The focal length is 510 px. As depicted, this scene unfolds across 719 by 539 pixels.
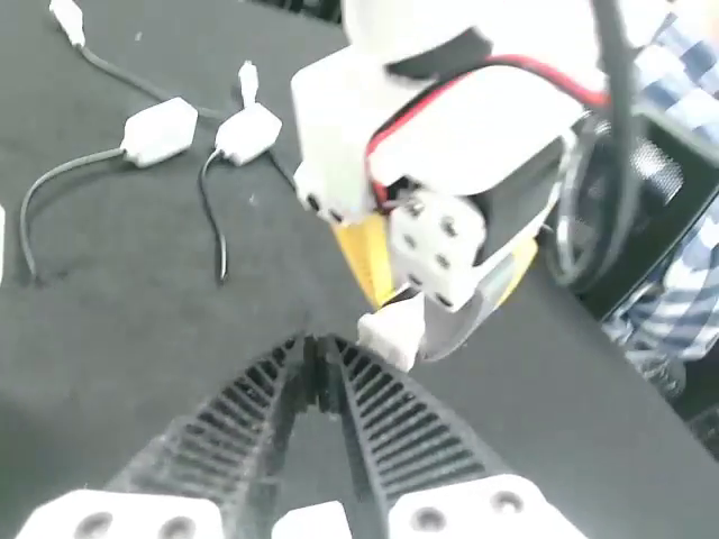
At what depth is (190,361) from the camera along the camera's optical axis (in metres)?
0.27

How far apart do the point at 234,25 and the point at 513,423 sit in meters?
0.51

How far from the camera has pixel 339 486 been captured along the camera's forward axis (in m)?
0.26

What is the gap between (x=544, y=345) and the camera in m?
0.43

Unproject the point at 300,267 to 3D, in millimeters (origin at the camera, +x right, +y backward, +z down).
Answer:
(-37, -358, 4)

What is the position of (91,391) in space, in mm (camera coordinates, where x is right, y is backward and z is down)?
(-121, -236, 59)

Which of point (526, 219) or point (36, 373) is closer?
point (526, 219)

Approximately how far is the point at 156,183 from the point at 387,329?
0.786 feet

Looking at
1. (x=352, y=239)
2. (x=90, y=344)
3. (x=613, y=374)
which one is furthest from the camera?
(x=613, y=374)

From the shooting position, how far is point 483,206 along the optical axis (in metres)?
0.12

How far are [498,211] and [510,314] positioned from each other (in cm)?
33.7

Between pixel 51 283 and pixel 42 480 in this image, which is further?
pixel 51 283

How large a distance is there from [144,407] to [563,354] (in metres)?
0.34

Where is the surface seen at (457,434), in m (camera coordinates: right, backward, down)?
(0.019, -0.091, 0.031)

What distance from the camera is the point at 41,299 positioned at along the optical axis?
25.5 centimetres

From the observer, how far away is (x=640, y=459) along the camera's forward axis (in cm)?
38.3

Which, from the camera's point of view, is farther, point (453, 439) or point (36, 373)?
point (36, 373)

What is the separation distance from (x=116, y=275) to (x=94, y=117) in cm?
15.1

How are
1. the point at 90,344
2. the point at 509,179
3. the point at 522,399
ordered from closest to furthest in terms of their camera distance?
1. the point at 509,179
2. the point at 90,344
3. the point at 522,399

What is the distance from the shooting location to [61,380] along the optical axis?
0.23 meters

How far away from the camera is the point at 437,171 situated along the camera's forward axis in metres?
0.12

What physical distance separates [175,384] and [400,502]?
206 mm

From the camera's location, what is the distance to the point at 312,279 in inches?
14.05
